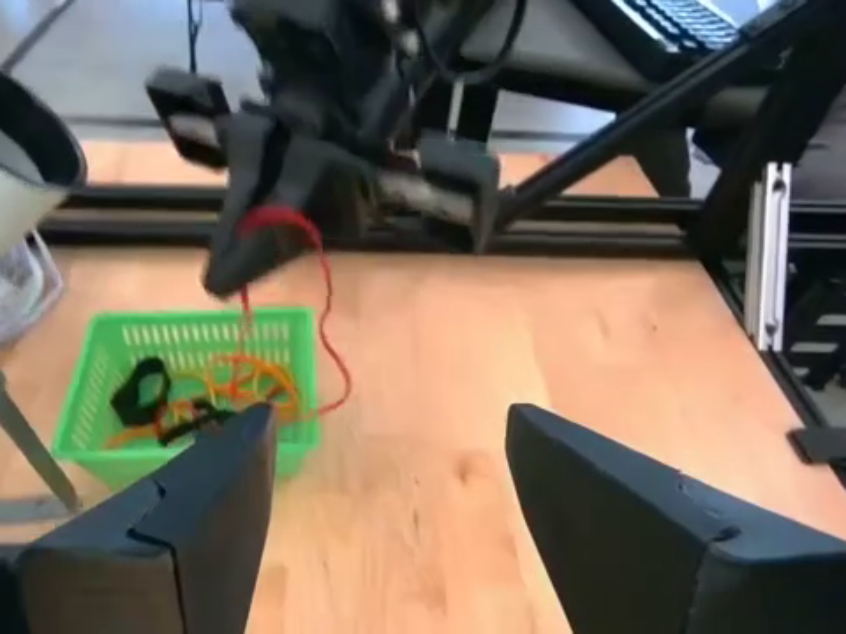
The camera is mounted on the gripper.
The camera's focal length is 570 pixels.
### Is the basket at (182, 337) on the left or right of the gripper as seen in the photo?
Left

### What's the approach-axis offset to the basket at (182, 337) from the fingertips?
28.1 centimetres

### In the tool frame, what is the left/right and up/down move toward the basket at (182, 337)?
Left: 12.4 centimetres; down: 9.3 centimetres

